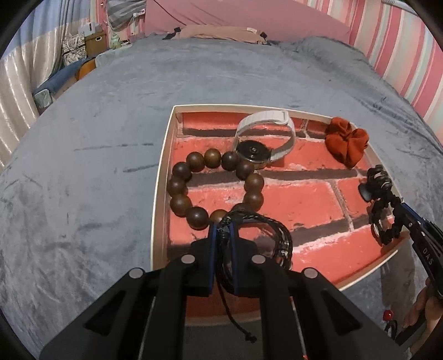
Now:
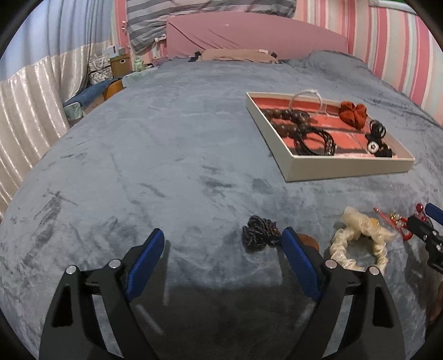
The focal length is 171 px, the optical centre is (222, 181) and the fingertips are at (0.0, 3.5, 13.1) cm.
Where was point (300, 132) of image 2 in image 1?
[228, 220]
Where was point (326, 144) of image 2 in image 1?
[278, 241]
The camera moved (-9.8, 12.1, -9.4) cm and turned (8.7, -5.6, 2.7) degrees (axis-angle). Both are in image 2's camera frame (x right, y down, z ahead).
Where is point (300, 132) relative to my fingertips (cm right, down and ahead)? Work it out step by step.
In image 1: (228, 220)
Lens distortion: significant, but it mostly cancels in the depth
Corrected for the turn = (228, 220) rotated by (-8.7, 5.6, -2.7) degrees = (248, 248)
Shift in y = 248 - 132 = 116 px
Pixels from centre = 248 - 181 = 67 px
Depth = (focal length × move down - pixels from centre × move ahead) / shift = (171 × 12.1 - 67 × (-9.4)) / 116 = (2069.1 - (-629.8)) / 116 = 2698.9 / 116 = 23.3 cm
Right of the camera ≈ 11.9 cm
Down from the camera ≈ -7.5 cm
Offset = (right, down, depth) - fingertips = (11.9, -7.5, 23.3) - (0.0, 3.5, 13.1) = (11.9, -11.0, 10.2) cm
Would closing now pinch that exact spot? no
